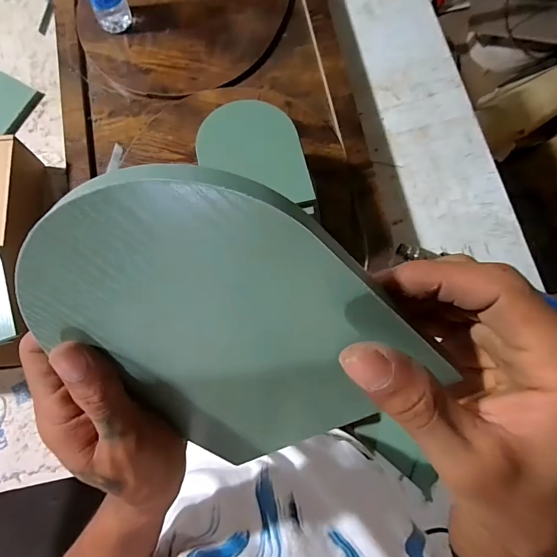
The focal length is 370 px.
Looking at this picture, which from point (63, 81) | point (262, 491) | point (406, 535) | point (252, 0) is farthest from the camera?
point (252, 0)

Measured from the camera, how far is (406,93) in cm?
79.6

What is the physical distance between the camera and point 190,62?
69.3 centimetres

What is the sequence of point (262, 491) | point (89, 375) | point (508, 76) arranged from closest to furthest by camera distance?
point (89, 375) → point (262, 491) → point (508, 76)

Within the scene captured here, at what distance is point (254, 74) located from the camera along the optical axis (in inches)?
27.77

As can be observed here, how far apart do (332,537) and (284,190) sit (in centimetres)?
40.1

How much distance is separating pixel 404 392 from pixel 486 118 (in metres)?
1.70

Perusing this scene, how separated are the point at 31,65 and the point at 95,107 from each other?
192 millimetres

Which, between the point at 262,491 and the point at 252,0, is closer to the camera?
the point at 262,491

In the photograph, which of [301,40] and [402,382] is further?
[301,40]

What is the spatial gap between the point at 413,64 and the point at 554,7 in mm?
1182

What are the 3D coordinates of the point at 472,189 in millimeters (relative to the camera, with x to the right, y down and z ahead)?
(372, -177, 776)

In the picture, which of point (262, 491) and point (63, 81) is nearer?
point (262, 491)

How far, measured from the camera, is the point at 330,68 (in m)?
0.71

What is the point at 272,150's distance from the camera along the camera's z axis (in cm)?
52.1

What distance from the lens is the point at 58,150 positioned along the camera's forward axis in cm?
67.0

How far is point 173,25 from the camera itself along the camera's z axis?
27.63 inches

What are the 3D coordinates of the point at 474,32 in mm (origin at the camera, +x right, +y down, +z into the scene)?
(779, -1010, 1590)

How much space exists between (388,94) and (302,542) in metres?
0.81

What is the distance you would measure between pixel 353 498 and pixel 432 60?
840 mm

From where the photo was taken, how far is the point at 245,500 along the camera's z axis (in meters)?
0.31

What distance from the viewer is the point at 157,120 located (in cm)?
65.9

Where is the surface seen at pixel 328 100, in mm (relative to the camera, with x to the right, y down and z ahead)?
(89, -341, 708)
